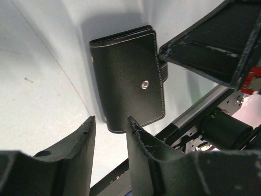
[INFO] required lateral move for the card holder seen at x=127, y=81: right
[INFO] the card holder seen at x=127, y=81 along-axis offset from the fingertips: 4.8cm
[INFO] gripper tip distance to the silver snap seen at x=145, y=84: 6.6cm
